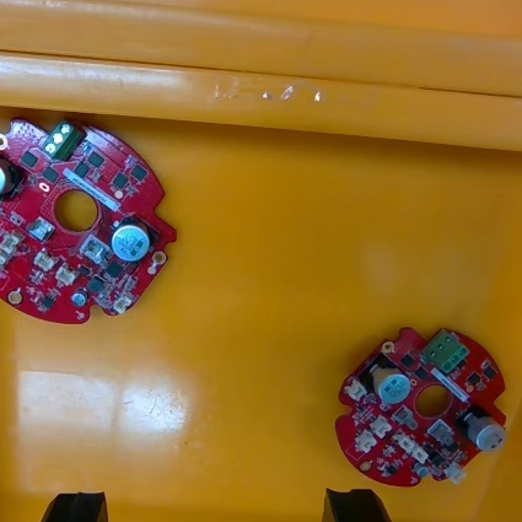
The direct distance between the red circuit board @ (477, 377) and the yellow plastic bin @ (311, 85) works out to 7.3 in.
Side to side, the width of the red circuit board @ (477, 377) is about 3.5 in.
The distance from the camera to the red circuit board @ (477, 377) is 9.8 in.
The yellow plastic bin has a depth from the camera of 5.5 in.
